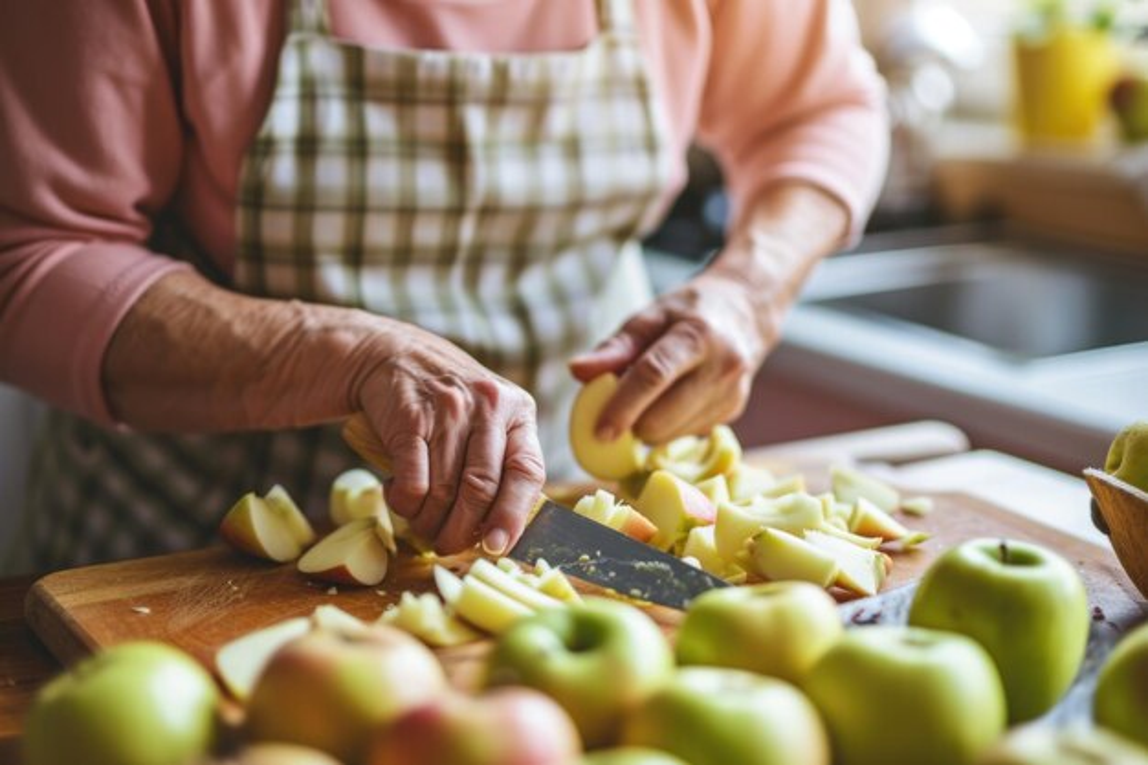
How far is the wooden cutting board from where the picture was taken? Tell me briefly.
114.6 cm, roughly.
How broad is the apple at (585, 663)? Tell me briefly.
The apple at (585, 663): about 7.0 cm.
What would the wooden cutting board measure tip to tip? Tell me briefly.
I'd say 53.9 cm.
